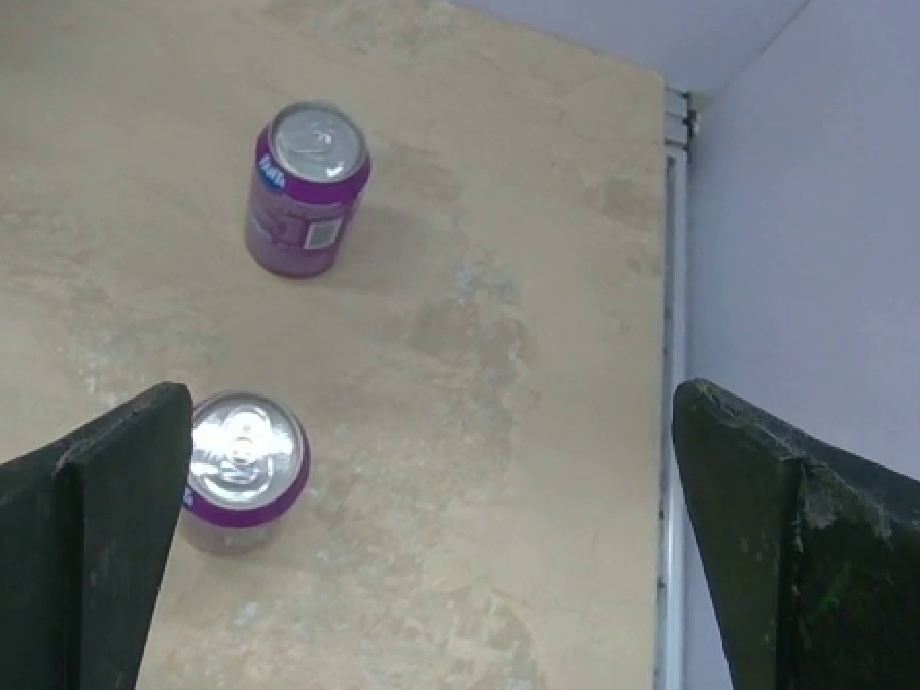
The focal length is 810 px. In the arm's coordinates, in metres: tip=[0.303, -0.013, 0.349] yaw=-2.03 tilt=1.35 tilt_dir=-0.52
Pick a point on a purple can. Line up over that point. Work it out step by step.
Purple can: pixel (311, 155)
Going straight down, the gripper lands at: (274, 597)
Error right in the image ≈ -0.009 m (measured in the arm's xy plane; from this camera angle, the point appears right of the landing spot)
Error up in the image ≈ 0.214 m
Image right, in the arm's axes = (cos(yaw), sin(yaw)) = (cos(-2.03), sin(-2.03)) = (-0.443, -0.896)
Image up, in the arm's axes = (-sin(yaw), cos(yaw)) = (0.896, -0.443)
Move = error right · image right + error up · image up = -0.009 · (-0.443, -0.896) + 0.214 · (0.896, -0.443) = (0.196, -0.087) m
New position = tip + move = (0.303, -0.013) + (0.196, -0.087) = (0.499, -0.100) m
Distance to move = √(0.196² + (-0.087)²) = 0.214 m
Lined up before the move (within 0.02 m)? 0.214 ≥ 0.02, so no
